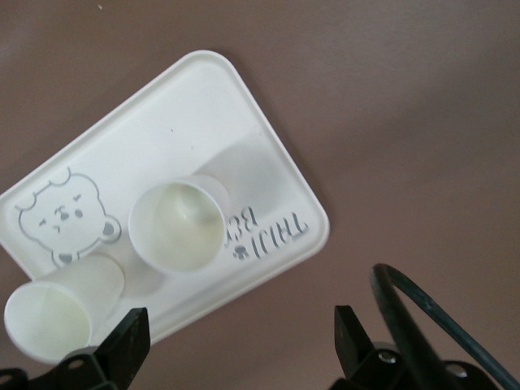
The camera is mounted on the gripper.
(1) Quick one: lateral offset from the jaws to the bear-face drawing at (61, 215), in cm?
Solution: 20.1 centimeters to the left.
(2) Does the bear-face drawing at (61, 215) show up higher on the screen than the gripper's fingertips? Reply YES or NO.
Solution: YES.
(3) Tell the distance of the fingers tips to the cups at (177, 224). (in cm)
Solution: 17.0 centimeters.
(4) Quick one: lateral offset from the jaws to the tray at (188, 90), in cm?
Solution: 5.7 centimeters to the left.
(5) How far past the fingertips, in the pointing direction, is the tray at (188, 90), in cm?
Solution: 14.6 centimeters.
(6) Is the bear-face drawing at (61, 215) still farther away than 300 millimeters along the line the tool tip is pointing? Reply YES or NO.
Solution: NO.
